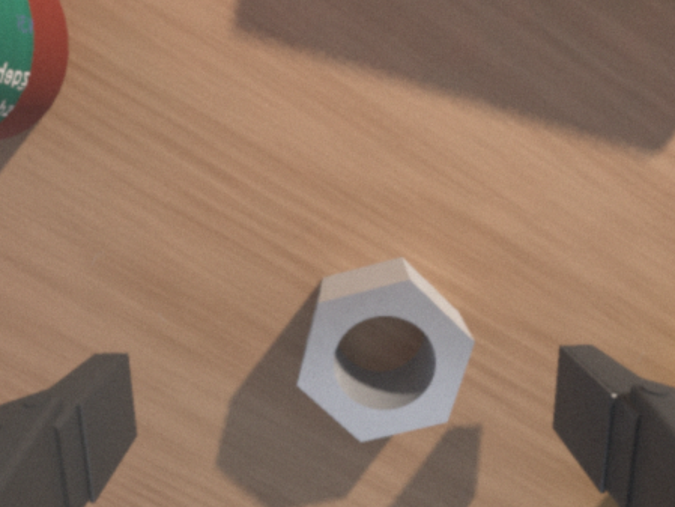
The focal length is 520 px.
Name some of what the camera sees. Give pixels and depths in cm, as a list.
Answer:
- nut (388, 390): 13.9 cm

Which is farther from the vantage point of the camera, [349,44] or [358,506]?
[358,506]

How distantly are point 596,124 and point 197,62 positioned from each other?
0.101 metres

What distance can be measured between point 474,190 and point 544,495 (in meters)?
0.096

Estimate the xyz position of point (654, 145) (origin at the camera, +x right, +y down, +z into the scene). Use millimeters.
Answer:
(81, -28, 132)

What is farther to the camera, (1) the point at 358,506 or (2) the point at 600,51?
(1) the point at 358,506

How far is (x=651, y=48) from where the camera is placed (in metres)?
0.127

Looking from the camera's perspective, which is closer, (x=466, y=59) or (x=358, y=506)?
(x=466, y=59)

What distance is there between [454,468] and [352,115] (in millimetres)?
107

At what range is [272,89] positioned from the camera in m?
0.131

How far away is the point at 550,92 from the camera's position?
0.130m

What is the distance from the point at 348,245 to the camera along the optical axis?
141mm

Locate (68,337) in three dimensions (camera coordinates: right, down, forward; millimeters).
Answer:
(-77, 24, 150)

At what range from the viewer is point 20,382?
154 mm

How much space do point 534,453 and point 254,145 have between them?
12.0 centimetres

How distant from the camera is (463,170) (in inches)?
5.32

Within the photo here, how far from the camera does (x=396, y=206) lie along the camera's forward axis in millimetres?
138

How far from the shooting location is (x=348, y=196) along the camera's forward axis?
0.138m
